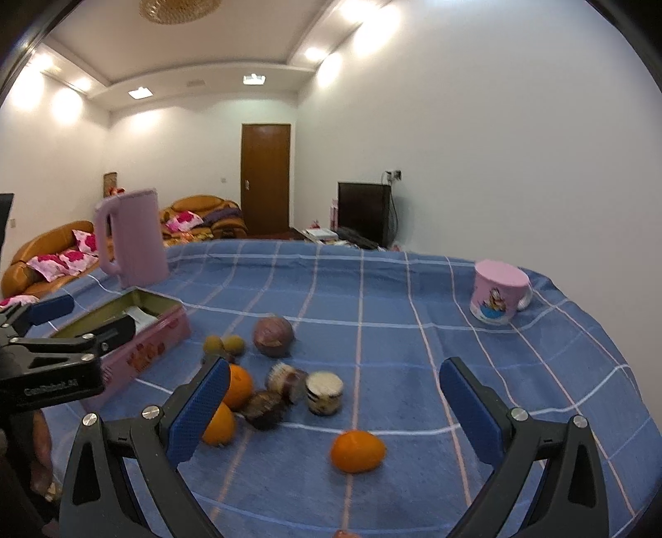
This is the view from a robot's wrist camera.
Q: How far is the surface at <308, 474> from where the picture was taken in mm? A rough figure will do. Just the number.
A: 151
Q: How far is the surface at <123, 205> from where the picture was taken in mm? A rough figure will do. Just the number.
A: 375
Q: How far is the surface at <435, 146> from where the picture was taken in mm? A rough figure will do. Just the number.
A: 1265
